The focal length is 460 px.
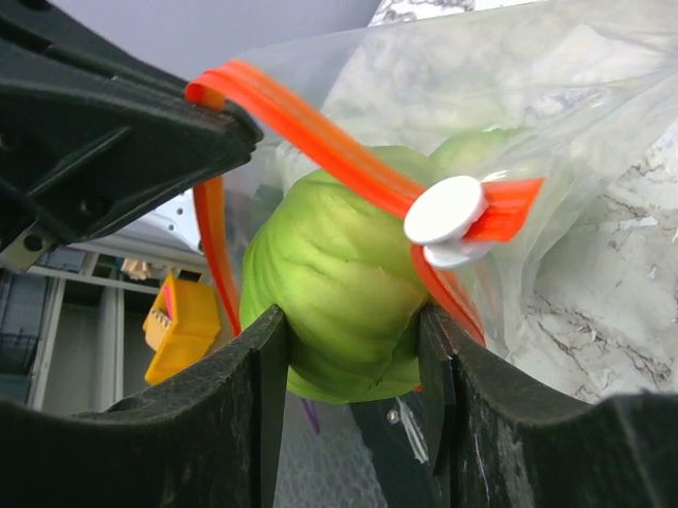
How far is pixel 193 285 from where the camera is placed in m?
0.799

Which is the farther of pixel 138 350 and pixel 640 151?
pixel 138 350

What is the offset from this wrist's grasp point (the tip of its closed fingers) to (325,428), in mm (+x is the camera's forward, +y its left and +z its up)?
(326, 19, -161)

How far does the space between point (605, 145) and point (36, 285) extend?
8.530 ft

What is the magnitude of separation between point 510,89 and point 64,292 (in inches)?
100.98

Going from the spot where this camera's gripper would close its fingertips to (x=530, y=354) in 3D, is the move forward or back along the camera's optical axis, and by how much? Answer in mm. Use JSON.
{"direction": "forward", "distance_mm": 156}

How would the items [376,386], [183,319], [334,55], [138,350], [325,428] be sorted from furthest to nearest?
1. [138,350]
2. [183,319]
3. [334,55]
4. [325,428]
5. [376,386]

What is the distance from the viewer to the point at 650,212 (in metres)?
0.259

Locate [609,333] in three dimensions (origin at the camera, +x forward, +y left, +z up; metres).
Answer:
(0.264, -0.165, -0.049)

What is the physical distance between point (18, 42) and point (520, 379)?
6.52 inches

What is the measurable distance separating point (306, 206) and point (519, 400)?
3.51 inches

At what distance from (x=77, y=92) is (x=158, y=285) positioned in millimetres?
2542

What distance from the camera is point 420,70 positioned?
18.36 inches

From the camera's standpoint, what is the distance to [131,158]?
150 millimetres

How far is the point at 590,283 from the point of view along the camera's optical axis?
281 millimetres

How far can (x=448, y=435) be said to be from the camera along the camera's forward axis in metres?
0.093

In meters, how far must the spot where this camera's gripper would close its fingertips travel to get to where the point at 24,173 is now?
0.118

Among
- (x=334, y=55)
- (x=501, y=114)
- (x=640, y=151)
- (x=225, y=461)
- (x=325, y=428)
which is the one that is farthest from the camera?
(x=334, y=55)

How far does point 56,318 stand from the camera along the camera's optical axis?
7.346ft

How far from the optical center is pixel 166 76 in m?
0.141

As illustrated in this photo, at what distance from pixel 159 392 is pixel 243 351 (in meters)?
0.022

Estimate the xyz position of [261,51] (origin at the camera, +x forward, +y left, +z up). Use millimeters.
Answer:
(612, 101, 266)

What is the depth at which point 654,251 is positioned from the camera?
254mm

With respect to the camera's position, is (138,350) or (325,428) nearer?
(325,428)

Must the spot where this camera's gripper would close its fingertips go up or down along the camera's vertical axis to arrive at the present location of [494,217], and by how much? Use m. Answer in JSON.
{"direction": "up", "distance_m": 0.029}

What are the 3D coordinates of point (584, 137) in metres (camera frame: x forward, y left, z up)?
(0.303, -0.169, 0.081)

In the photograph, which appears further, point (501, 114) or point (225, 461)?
point (501, 114)
